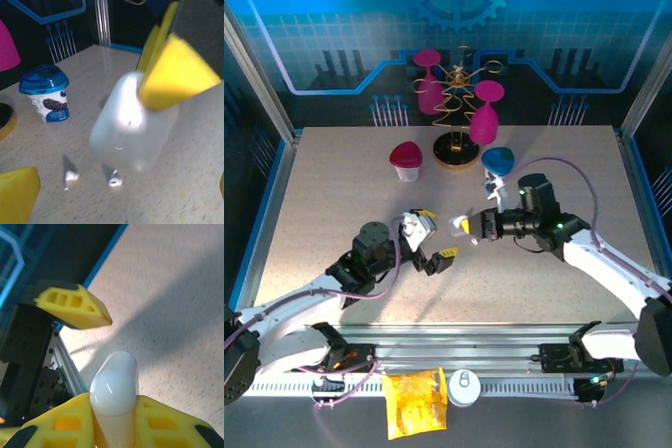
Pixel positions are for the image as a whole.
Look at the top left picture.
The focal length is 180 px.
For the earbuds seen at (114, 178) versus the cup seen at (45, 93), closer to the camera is the earbuds.
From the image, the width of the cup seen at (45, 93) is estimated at 12.3 cm.
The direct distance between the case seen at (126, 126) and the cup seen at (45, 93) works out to 30.3 cm.
